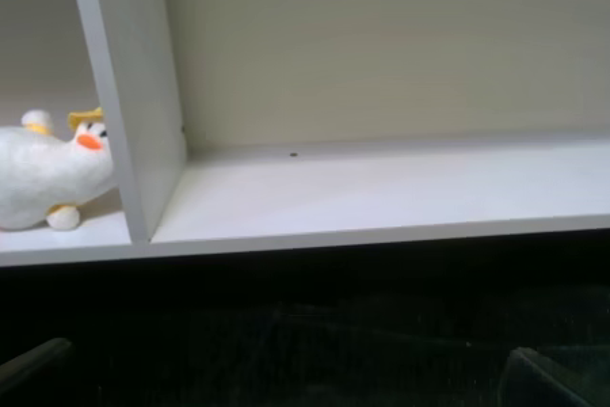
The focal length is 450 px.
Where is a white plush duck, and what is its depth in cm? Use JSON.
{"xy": [35, 175], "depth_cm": 31.5}
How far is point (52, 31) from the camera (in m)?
0.400
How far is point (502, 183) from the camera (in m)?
0.378
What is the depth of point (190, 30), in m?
0.423
